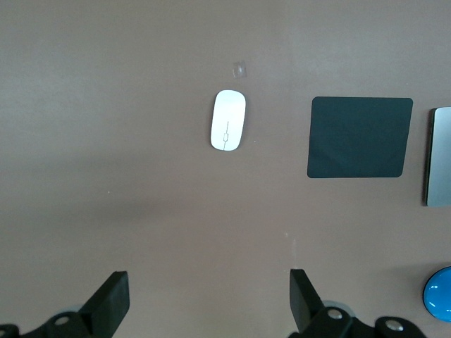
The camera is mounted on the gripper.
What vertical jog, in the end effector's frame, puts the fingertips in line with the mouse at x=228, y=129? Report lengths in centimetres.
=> up 11 centimeters
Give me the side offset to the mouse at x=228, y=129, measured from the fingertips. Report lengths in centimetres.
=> right 1 centimeter
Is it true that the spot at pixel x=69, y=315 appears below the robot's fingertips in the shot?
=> yes
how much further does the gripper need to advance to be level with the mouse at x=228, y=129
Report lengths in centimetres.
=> 36 centimeters
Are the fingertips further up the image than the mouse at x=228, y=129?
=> no
